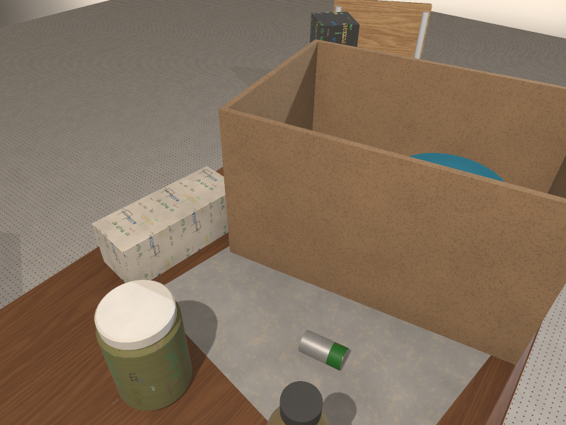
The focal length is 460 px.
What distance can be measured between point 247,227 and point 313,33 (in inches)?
15.75

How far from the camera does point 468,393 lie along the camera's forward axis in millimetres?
488

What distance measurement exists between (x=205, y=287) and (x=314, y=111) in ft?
1.119

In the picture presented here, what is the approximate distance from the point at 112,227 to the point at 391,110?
0.429m

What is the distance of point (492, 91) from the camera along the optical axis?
604 millimetres

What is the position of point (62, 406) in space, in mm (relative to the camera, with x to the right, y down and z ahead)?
(-226, 199, 470)

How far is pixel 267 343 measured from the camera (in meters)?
0.531

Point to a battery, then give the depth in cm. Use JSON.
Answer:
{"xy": [323, 349], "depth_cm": 49.9}

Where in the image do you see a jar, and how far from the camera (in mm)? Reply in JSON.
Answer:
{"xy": [144, 343], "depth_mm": 400}

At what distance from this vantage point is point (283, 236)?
576 mm

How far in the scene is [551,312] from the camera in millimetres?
1766

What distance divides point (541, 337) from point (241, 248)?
1505 mm

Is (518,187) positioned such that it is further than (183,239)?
No

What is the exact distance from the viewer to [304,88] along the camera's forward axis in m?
0.687

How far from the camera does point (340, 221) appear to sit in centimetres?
51.6

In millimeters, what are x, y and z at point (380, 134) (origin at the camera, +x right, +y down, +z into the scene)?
(152, -122, 717)

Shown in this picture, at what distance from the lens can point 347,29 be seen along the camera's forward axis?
76.0cm

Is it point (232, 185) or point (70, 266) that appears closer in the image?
point (232, 185)

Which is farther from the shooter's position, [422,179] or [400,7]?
[400,7]

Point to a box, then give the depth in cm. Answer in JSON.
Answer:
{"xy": [164, 227], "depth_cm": 57.9}
